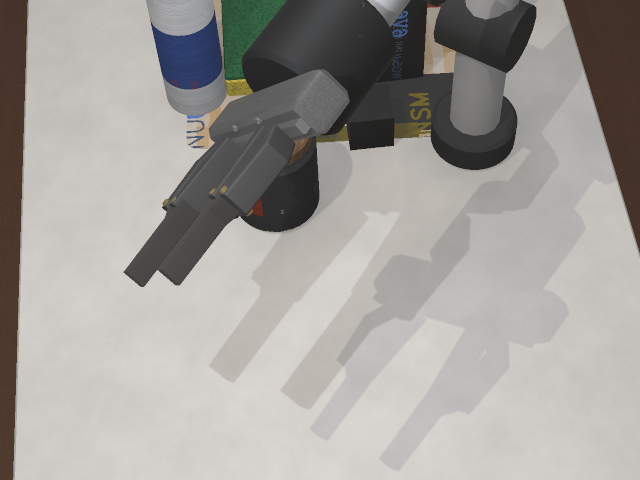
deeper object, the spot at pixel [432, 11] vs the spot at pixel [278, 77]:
The spot at pixel [432, 11]
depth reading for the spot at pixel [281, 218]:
109.9 centimetres
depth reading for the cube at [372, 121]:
113.8 centimetres
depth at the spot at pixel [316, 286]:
109.0 centimetres
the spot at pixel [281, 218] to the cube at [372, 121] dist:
13.0 centimetres
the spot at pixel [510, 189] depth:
114.0 centimetres
